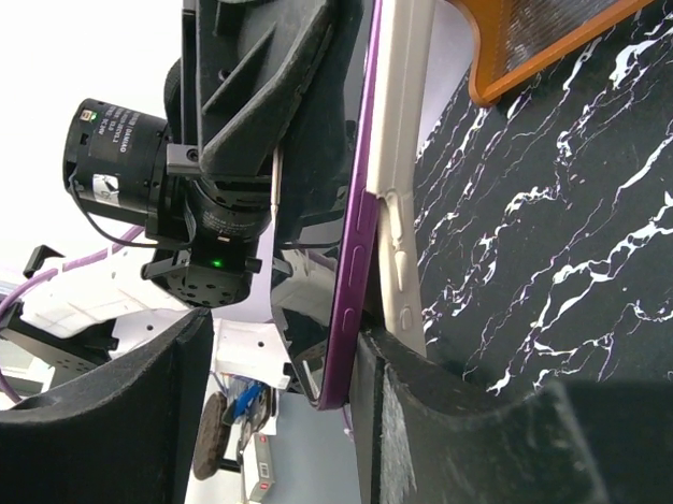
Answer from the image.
What's the fingertip-to-target distance if the target is the phone located at (348, 288)?
A. 2.6 in
B. 1.0 in
C. 1.6 in
C.
